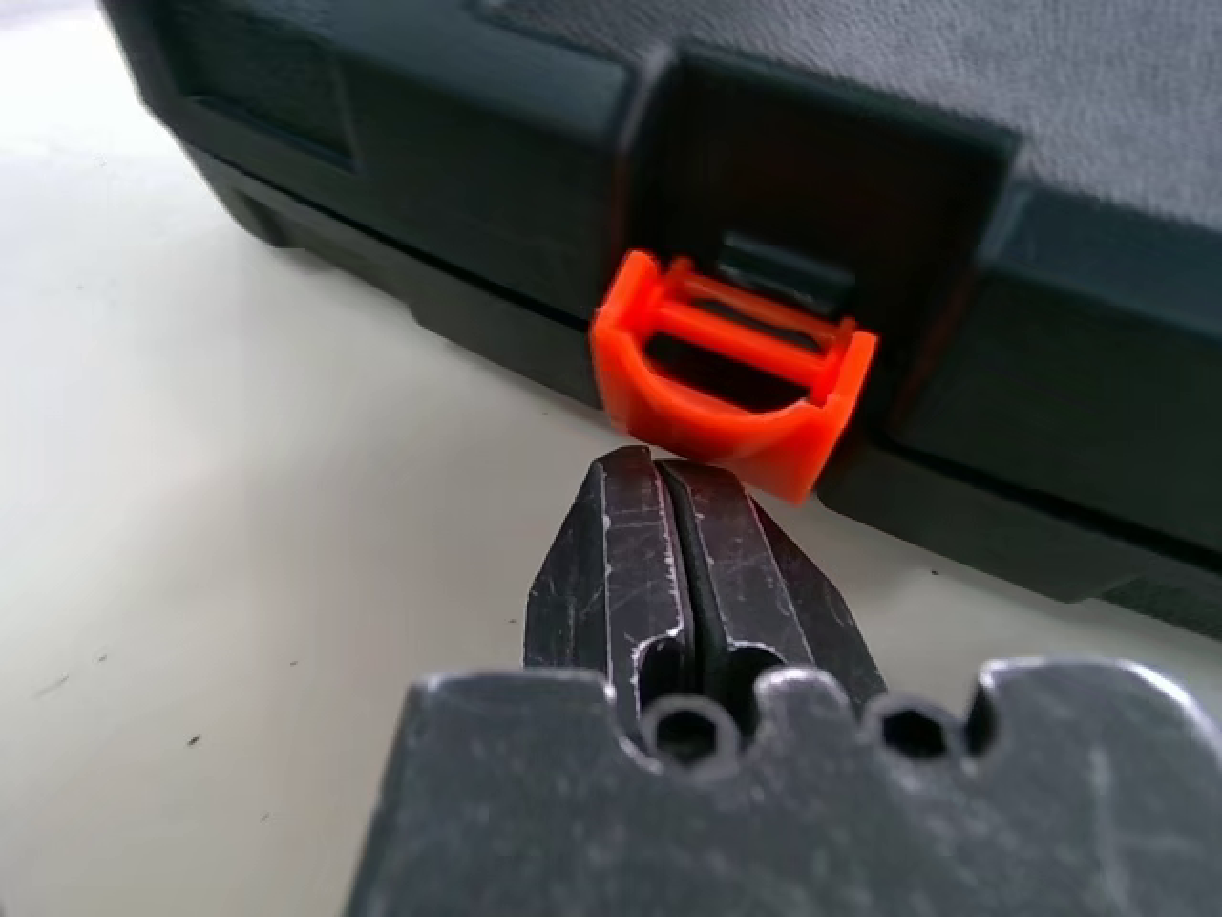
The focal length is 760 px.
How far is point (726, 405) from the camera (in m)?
0.080
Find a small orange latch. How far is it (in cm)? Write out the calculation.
Location: (778, 449)
Opposite edges: (597, 318), (846, 421)
Size in the image = √((846 − 597)² + (421 − 318)²) = 269 px
Actual size ≈ 2.7 cm
Distance from the camera = focal length × actual size / size in the image = 760 × 2.7 / 269 = 7.6 cm
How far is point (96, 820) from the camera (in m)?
0.098
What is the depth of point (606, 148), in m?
0.077
